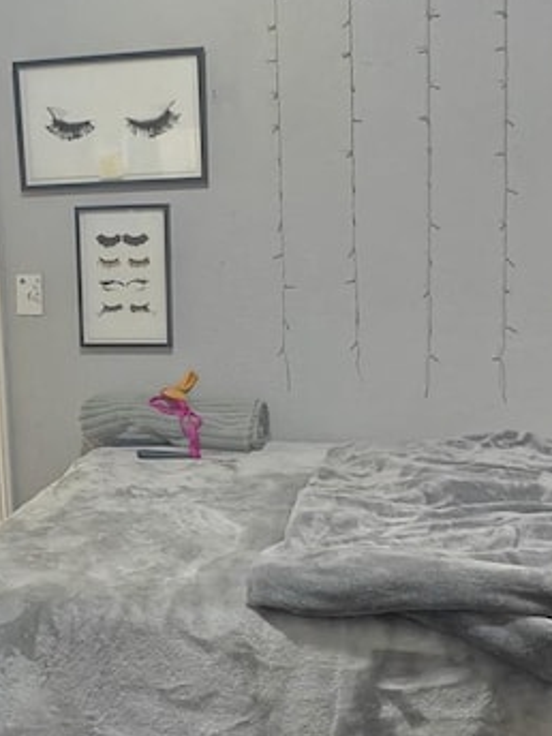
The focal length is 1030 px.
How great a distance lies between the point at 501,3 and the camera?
3.17m

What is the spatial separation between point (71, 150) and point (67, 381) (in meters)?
0.77

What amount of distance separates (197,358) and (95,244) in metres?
0.50

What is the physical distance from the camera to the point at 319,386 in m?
3.36

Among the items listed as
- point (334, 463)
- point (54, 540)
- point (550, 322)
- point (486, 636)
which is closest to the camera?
point (486, 636)

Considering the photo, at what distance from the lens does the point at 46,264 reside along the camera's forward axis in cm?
340

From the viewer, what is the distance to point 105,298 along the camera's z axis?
3.37 metres

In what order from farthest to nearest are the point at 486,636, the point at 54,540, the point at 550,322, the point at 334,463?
the point at 550,322 > the point at 334,463 > the point at 54,540 > the point at 486,636

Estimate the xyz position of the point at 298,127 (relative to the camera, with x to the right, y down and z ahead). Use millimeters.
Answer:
(63, -758, 3275)

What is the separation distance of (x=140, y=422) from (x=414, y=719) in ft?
5.54

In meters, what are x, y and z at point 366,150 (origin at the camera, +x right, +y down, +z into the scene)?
(0.27, -0.68, 3.26)

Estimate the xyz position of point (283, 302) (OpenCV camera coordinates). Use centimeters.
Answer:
(2, -21, 334)

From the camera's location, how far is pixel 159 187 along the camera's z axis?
132 inches

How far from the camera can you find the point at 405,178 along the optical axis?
3.26 m

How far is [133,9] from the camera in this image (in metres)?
3.28

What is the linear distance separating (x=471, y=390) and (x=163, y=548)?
149cm

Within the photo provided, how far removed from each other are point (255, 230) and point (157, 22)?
0.74 meters

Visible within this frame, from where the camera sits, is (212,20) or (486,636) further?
(212,20)

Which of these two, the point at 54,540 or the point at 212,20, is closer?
the point at 54,540

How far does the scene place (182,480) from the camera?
108 inches

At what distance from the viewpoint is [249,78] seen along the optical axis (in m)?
3.27

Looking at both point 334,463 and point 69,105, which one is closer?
point 334,463

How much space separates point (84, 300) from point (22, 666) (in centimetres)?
176
